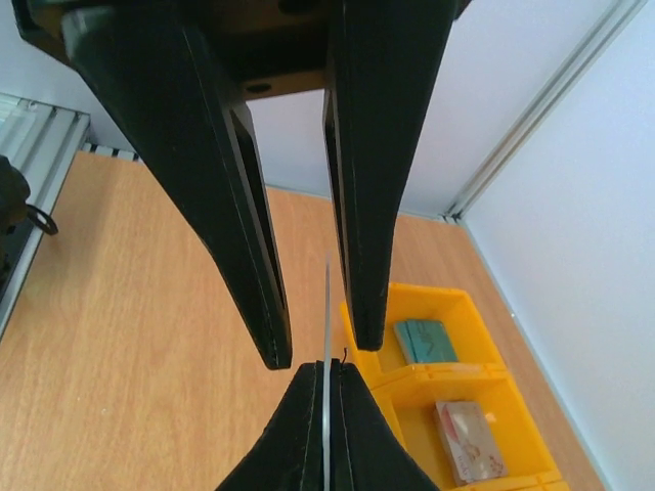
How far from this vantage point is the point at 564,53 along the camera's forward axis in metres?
0.660

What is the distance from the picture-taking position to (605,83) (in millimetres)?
626

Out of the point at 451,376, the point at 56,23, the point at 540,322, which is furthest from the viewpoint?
the point at 540,322

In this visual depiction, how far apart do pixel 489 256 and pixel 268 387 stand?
0.545 m

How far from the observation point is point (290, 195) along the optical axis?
26.93 inches

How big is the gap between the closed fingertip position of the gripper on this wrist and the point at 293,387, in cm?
2.1

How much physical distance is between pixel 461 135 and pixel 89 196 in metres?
0.625

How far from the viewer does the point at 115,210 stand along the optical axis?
520 mm

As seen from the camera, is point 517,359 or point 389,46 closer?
point 389,46

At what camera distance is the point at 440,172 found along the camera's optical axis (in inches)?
32.15

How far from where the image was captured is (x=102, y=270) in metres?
0.456

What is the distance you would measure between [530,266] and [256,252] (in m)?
0.730

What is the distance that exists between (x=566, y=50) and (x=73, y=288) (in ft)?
2.612

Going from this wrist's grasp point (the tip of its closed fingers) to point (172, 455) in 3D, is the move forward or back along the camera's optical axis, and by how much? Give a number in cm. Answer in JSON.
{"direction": "forward", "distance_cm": 26.4}

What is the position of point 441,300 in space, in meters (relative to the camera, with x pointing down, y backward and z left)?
(0.079, -0.550, -0.160)

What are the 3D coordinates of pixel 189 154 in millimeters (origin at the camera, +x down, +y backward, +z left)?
(-16, -73, 24)

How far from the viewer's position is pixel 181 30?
0.212 feet

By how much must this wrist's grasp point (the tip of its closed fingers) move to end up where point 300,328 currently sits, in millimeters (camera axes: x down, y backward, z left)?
(75, -411, 31)

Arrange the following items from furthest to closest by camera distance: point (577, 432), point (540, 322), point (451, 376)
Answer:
1. point (540, 322)
2. point (577, 432)
3. point (451, 376)

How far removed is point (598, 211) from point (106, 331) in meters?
0.687

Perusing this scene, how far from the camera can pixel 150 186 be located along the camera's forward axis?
0.573 m

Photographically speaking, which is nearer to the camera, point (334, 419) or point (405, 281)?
point (334, 419)

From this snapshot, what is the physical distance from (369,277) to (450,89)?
0.678 metres

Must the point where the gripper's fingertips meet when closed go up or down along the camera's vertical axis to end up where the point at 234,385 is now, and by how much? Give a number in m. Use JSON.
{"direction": "down", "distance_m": 0.117}

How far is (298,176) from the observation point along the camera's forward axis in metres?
0.755

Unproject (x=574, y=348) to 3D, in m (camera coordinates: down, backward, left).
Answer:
(0.163, -0.613, -0.385)

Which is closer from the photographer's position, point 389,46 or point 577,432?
point 389,46
